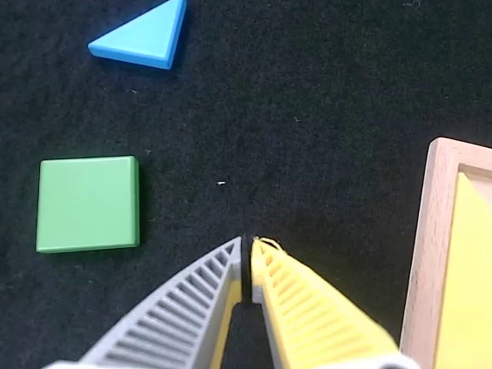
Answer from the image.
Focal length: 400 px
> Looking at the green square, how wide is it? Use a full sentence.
A grasp on the green square requires a jaw opening of about 3.6 centimeters.
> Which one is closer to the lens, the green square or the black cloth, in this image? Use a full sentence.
When the green square and the black cloth are compared by distance to the camera, the closer is the green square.
